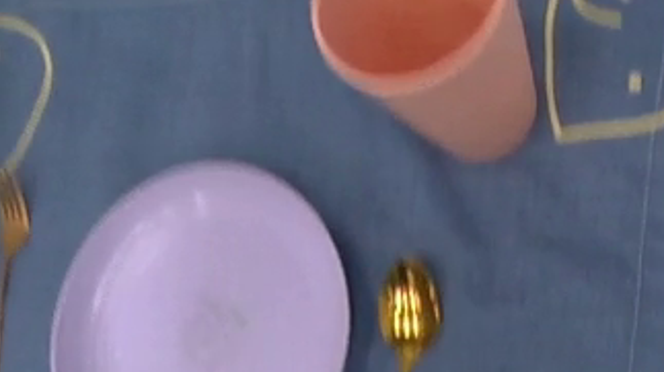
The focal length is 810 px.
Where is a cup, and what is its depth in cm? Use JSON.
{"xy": [416, 7], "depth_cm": 39.1}
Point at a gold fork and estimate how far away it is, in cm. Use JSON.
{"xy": [13, 212], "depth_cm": 55.4}
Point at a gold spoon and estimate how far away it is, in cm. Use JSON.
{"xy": [408, 301], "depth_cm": 43.1}
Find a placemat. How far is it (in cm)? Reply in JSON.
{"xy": [87, 85], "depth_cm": 55.2}
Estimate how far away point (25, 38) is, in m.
0.582
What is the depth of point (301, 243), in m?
0.462
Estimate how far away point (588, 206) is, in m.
0.422
